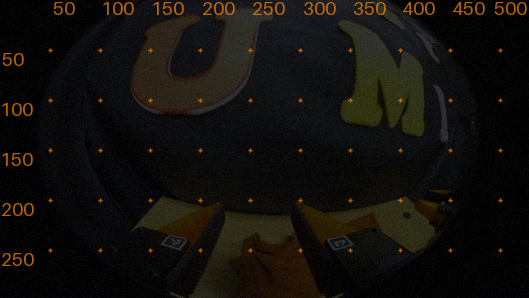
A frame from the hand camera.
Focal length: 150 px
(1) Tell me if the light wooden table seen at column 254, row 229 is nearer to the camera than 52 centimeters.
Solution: yes
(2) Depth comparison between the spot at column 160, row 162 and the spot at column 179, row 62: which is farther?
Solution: spot at column 160, row 162
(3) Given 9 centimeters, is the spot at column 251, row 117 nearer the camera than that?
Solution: no
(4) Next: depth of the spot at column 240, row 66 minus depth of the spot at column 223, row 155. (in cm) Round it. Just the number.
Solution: -6
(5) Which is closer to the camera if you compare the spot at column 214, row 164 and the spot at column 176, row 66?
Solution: spot at column 176, row 66
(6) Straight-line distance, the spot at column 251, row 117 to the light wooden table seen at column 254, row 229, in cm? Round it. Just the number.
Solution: 24
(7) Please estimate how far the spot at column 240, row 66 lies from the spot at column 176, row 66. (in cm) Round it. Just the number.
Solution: 9
